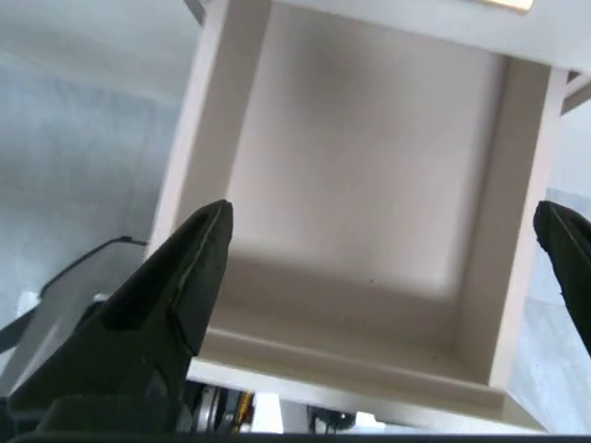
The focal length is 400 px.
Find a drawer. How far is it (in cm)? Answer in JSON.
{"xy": [367, 131], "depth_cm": 47.6}
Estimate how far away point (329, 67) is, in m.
0.47
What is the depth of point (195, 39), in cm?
41.3
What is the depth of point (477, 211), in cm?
47.3
